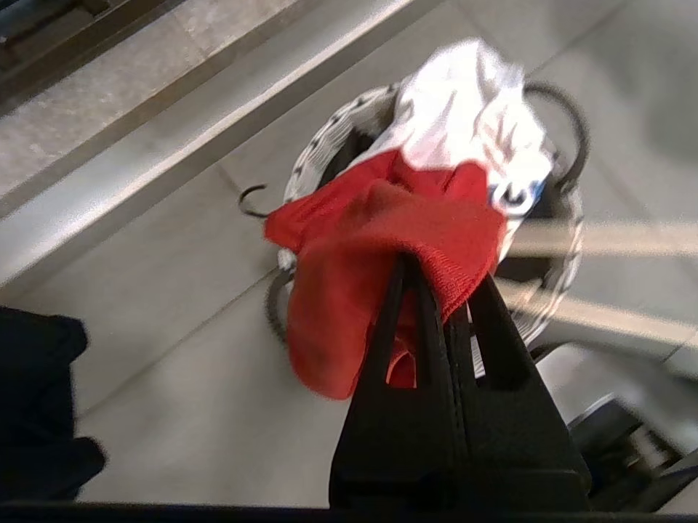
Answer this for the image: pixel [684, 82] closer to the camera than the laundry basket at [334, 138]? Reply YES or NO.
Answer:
NO
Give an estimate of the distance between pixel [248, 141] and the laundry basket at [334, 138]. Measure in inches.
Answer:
15.8 inches
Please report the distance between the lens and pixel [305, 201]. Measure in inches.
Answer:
22.1 inches, roughly.
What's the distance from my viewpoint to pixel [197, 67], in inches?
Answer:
Estimated at 27.2 inches.
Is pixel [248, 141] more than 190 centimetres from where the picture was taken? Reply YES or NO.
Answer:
NO
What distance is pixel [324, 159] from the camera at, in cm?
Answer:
I'd estimate 63.4 centimetres.
